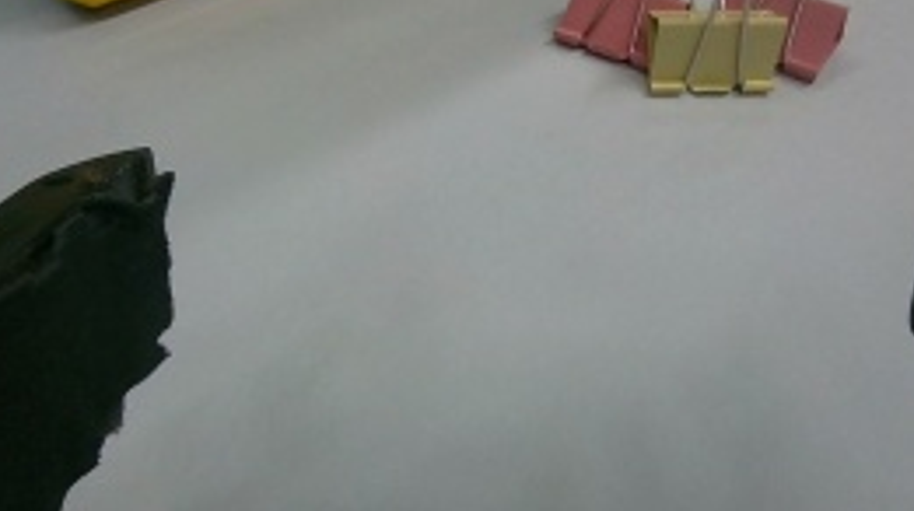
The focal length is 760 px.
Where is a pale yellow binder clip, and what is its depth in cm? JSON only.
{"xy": [712, 54], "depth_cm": 25.2}
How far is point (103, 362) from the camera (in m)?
0.07
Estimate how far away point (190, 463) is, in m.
0.17
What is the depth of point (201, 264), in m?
0.21
